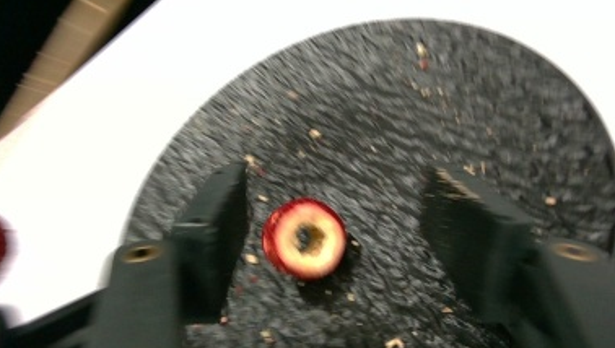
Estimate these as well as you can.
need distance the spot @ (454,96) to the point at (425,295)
3.5 in.
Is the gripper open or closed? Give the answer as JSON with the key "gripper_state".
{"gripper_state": "open"}
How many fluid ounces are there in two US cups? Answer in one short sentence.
Two US cups hold 16 fluid ounces.
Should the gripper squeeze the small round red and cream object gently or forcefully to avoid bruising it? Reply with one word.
Gently
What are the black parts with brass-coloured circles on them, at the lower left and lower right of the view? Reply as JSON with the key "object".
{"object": "gripper fingers"}
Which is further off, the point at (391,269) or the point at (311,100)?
The point at (311,100).
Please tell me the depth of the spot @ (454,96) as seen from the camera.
6.1 in.
